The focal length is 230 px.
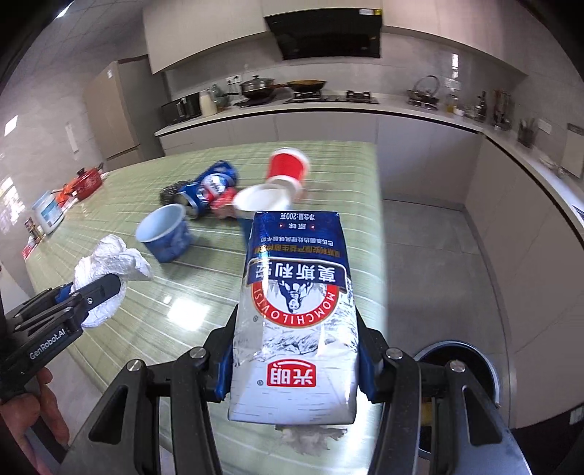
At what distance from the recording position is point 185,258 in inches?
11.35

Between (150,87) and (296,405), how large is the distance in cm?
276.0

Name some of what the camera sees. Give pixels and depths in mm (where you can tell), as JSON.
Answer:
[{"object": "round bin", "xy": [474, 361]}, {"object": "milk carton", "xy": [295, 311], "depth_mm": 85}]

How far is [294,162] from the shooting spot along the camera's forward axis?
336 mm

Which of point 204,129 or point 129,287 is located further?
point 204,129

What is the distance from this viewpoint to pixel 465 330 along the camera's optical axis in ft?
2.996

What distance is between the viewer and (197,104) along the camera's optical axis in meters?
1.619

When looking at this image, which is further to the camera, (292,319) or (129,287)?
(129,287)

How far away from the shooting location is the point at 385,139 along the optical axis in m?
1.382

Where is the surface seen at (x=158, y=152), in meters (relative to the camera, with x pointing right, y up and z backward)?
(-1.432, 1.060, -1.900)

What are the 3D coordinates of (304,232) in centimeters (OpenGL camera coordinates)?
(0.5, 0.9, -10.4)

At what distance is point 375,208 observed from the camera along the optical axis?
32.8cm

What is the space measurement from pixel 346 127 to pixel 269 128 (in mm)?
583

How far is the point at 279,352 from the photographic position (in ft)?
0.251

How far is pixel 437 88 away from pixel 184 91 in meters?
2.564

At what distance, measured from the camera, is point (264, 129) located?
5.109 ft

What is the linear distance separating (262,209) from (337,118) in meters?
1.513

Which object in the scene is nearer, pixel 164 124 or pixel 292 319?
pixel 292 319
